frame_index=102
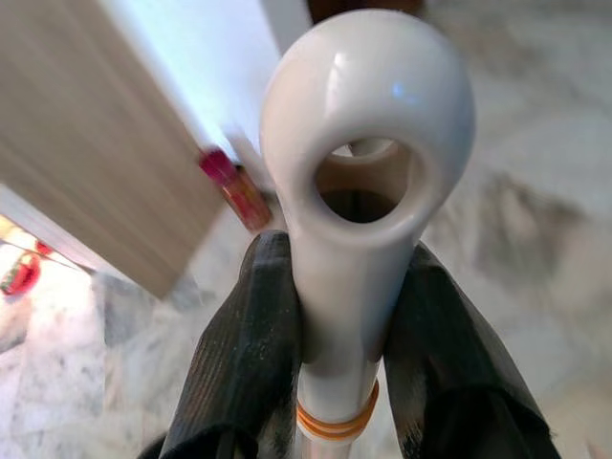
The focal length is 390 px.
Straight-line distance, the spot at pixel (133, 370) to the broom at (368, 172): 1.14 meters.
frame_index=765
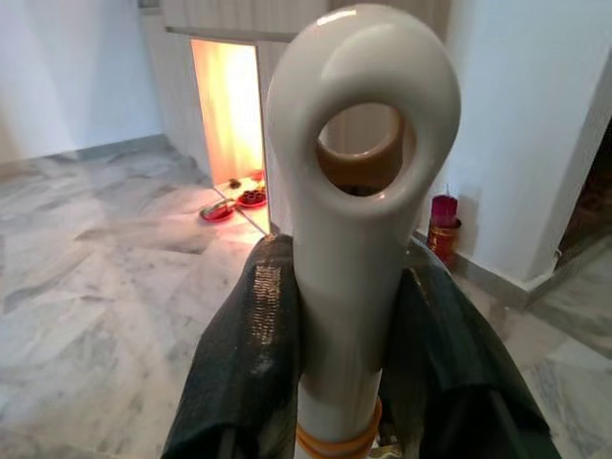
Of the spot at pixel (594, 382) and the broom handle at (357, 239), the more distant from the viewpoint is the spot at pixel (594, 382).
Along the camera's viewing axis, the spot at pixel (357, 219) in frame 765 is 0.06 meters out.
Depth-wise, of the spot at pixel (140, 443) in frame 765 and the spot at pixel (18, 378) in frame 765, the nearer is the spot at pixel (140, 443) in frame 765.
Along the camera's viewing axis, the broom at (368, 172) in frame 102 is 0.07 meters out.
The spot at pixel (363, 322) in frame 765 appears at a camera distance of 0.07 meters.
